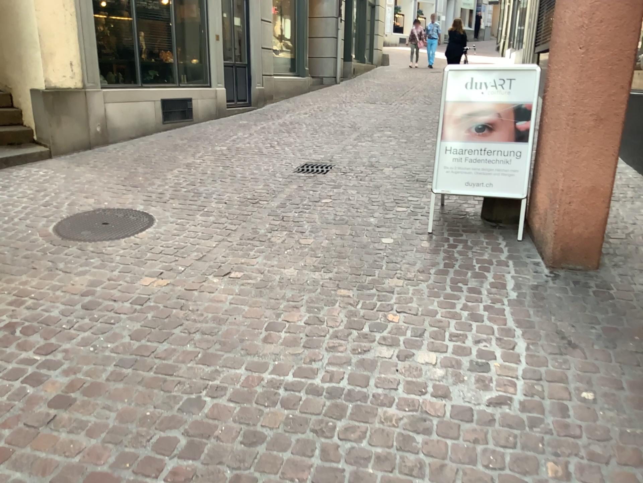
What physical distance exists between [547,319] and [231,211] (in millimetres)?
2623

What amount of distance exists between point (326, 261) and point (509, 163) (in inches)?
56.1

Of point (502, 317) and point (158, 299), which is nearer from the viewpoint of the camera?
point (502, 317)

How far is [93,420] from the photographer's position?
2.06 m

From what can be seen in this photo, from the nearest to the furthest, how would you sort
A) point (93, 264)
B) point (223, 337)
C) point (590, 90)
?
point (223, 337)
point (590, 90)
point (93, 264)

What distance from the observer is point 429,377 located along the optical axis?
7.40 ft

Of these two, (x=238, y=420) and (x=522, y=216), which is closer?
(x=238, y=420)

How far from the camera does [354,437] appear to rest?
76.4 inches

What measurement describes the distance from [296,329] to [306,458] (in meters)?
0.86

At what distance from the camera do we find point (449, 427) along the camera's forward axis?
1977 millimetres

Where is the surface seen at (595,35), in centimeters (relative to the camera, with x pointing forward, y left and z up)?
(285, -149, 110)

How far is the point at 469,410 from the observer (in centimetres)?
206

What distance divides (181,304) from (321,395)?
1.12m

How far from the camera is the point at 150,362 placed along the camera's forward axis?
2428mm

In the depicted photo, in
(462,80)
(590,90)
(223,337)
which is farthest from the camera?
(462,80)

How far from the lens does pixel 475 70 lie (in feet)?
12.1

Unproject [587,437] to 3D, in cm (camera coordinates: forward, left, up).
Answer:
(191, -97, -70)

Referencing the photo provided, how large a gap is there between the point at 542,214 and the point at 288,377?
1881 mm

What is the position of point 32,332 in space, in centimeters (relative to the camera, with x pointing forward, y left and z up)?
(267, 142, -45)

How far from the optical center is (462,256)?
3.43 m

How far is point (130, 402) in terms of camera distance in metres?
2.16

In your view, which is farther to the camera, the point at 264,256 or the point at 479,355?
the point at 264,256

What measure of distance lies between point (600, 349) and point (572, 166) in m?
1.11
